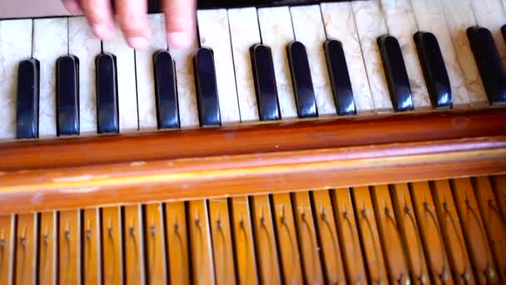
1. Can I get the width of the black key at 106,94?
12 millimetres
2. Between the white key at 47,61 and the black key at 106,94, who has larger size in reality?
Options: the black key | the white key
the white key
